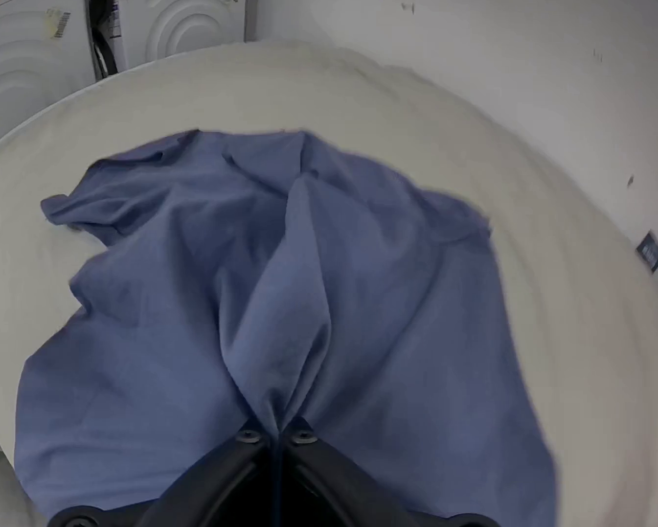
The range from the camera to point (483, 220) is 24.5 cm.
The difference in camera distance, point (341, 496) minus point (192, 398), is -4.6 cm.
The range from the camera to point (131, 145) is 22.2 cm.
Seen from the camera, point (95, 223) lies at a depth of 14.8 cm.
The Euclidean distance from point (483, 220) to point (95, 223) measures 32.5 cm.
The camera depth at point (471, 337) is 18.2 cm.
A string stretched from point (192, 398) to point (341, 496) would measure 8.0 cm.
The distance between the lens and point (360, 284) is 16.5 cm.
